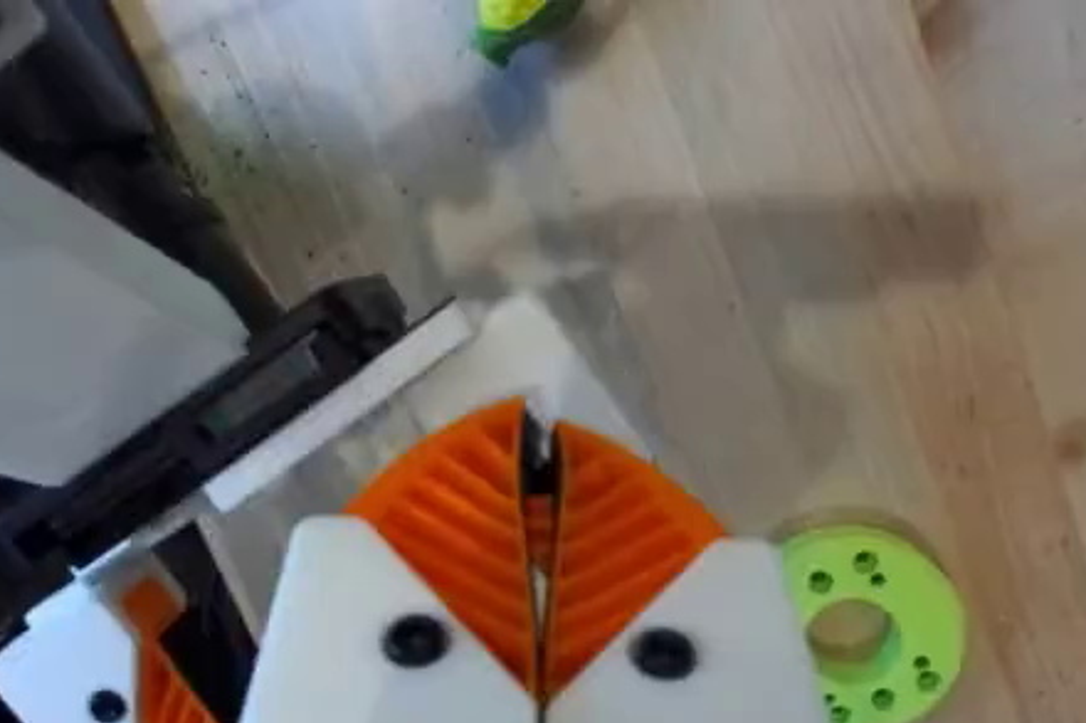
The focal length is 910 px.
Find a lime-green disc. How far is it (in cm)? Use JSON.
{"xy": [870, 590], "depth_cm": 36.3}
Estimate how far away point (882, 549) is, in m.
0.360
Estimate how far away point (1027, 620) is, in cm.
37.5
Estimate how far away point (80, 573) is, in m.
0.225
